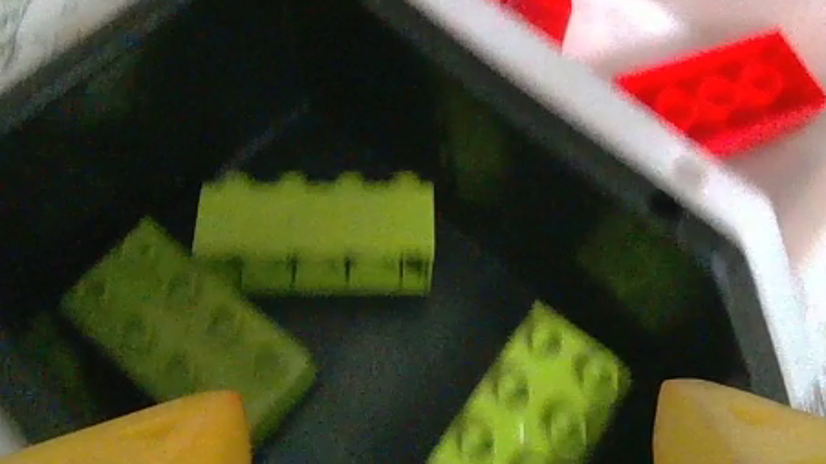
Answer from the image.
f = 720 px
how far do the fingers have to go forward to get to the black tray at (176,68)

10.3 cm.

The black tray at (176,68) on the left side of the tool? Answer yes or no.

Yes.

